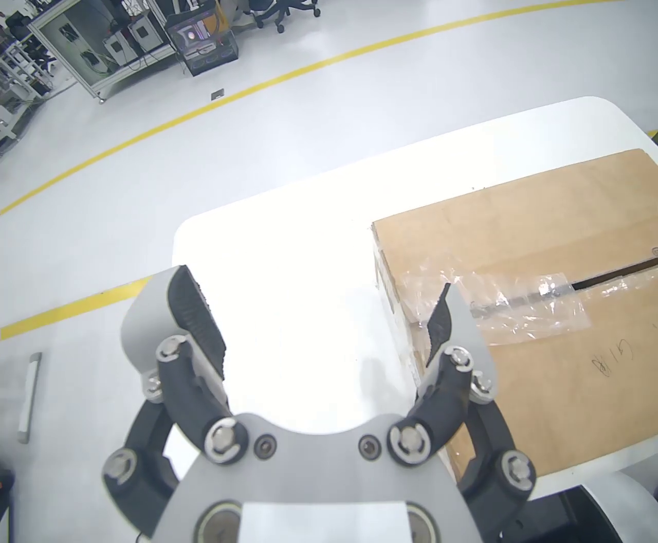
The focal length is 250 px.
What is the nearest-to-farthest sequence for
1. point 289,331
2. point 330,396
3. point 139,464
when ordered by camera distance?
point 139,464 < point 330,396 < point 289,331

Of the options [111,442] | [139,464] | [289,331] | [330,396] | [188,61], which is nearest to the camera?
[139,464]

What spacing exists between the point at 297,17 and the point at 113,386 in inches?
133.12

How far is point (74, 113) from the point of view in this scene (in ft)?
8.49

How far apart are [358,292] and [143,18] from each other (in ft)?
11.09

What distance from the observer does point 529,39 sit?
144.9cm

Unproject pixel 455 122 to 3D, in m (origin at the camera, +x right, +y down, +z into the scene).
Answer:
(0.744, -0.835, 1.297)

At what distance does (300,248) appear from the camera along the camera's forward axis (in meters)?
0.47

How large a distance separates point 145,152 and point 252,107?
36.22 inches

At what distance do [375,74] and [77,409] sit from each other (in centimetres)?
262.3

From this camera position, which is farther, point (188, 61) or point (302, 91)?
point (188, 61)

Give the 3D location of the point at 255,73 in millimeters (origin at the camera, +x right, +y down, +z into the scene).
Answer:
(-530, -1659, 1950)

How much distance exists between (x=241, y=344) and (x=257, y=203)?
0.30 meters

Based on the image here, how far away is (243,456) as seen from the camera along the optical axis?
0.192 feet

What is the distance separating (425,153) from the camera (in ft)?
1.59

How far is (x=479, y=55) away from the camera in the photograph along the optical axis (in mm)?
1480

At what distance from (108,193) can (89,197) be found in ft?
0.67

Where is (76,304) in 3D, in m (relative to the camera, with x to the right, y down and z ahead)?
(-1.481, 0.183, 1.405)

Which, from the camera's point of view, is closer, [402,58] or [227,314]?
[227,314]

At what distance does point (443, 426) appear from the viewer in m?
0.07

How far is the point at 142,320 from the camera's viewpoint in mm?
83

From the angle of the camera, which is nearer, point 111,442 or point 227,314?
point 227,314

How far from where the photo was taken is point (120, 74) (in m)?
2.34
